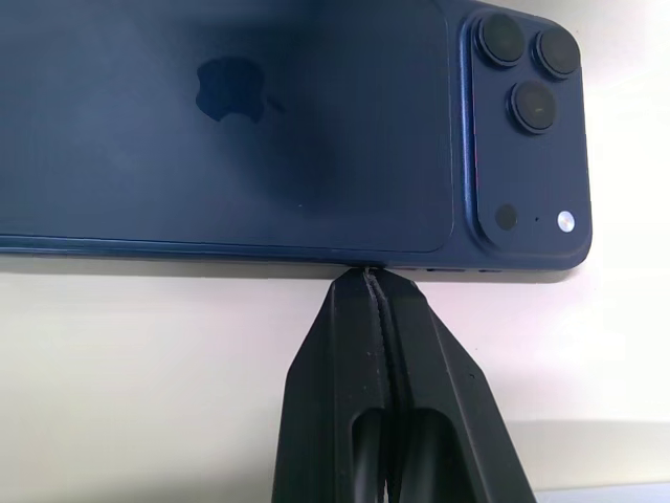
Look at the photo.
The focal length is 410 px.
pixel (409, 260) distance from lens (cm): 9.4
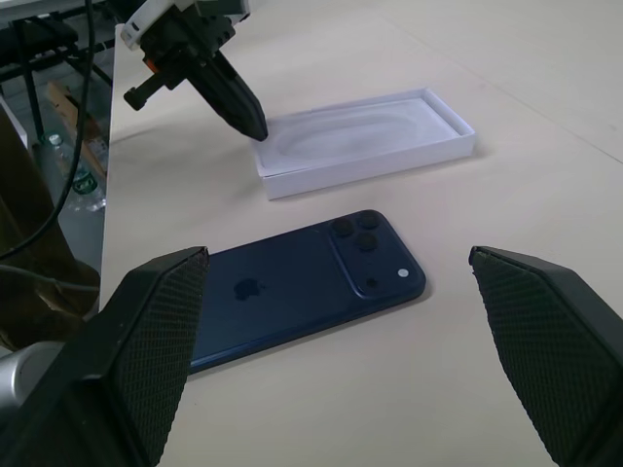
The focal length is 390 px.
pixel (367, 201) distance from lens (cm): 27.7
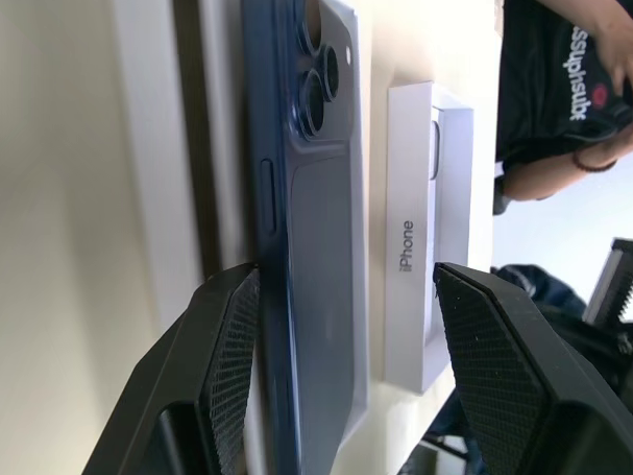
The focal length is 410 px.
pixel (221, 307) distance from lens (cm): 7.6
